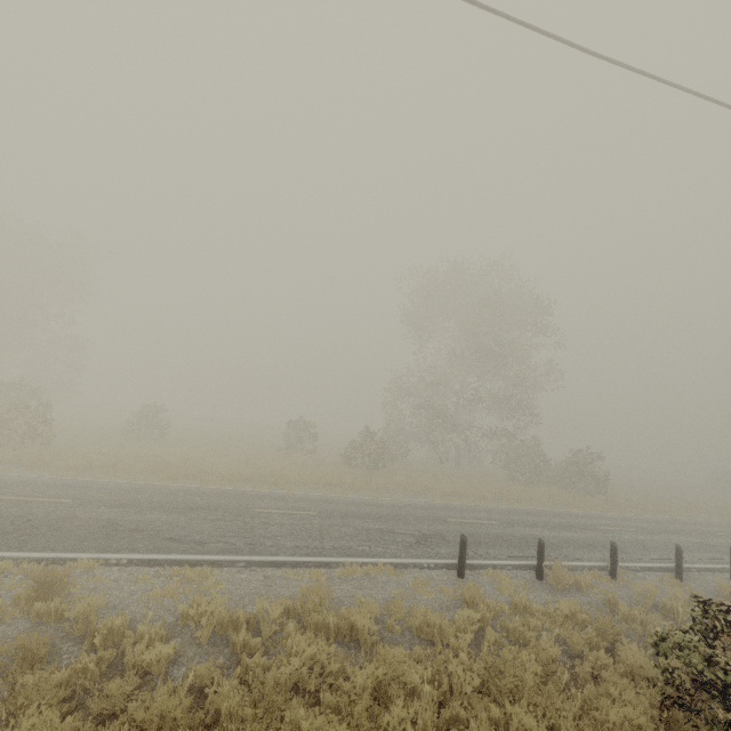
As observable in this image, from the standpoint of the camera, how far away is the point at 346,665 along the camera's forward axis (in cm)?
561

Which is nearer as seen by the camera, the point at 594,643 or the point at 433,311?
the point at 594,643

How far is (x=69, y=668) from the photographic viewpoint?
4648 millimetres

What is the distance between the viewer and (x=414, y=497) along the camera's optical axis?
19156 mm

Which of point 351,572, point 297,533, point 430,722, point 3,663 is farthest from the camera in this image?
point 297,533

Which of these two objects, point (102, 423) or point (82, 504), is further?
point (102, 423)

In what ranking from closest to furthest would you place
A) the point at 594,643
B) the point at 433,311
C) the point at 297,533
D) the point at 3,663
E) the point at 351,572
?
the point at 3,663 < the point at 594,643 < the point at 351,572 < the point at 297,533 < the point at 433,311

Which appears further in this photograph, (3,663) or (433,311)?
(433,311)

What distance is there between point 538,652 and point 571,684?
2.93 ft

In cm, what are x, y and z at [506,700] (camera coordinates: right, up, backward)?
(181, -431, -470)

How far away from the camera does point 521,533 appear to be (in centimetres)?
1356

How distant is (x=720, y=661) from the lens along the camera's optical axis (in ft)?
15.5

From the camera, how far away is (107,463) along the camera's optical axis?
1684cm

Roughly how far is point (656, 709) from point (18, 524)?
42.3 ft

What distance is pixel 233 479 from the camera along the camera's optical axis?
1750cm

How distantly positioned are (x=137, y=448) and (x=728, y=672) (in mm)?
26736

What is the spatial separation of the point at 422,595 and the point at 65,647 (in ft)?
21.3

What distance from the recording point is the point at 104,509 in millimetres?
10469

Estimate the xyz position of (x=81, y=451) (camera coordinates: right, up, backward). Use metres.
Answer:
(-15.00, -4.56, -19.31)

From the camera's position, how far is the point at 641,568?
11859mm
